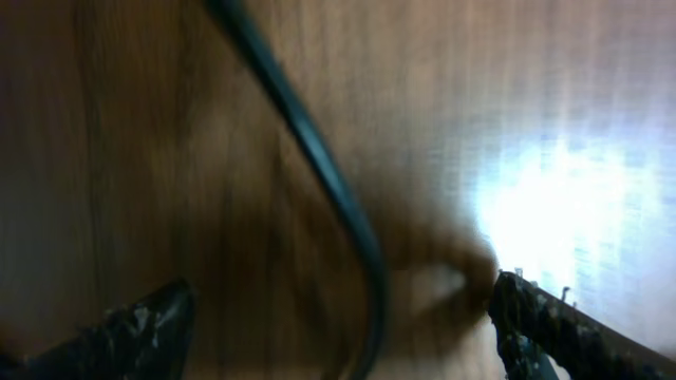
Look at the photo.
Q1. I need to know if the spot at pixel (537, 168) is closer than 60 mm to the camera. (Y/N)
A1. N.

Q2. I need to know if the spot at pixel (432, 89) is closer than 68 mm to the camera. (Y/N)
A2. N.

Q3. I need to know if the spot at pixel (100, 130) is closer than 50 mm to the camera. (Y/N)
A3. N.

Q4. I need to know if the spot at pixel (130, 122) is closer than 50 mm to the camera. (Y/N)
A4. N.

Q5. I need to know if the spot at pixel (145, 231) is closer than 200 mm to the camera. (Y/N)
A5. Y.

Q6. I need to know if the spot at pixel (400, 21) is closer than 46 mm to the camera. (Y/N)
A6. N.

Q7. From the camera, how far is the spot at pixel (578, 105)? Answer in mm.
A7. ~92 mm.

Q8. Measure the spot at pixel (400, 21) to the spot at pixel (145, 231), straight line. Answer in mm.
A8. ~94 mm.

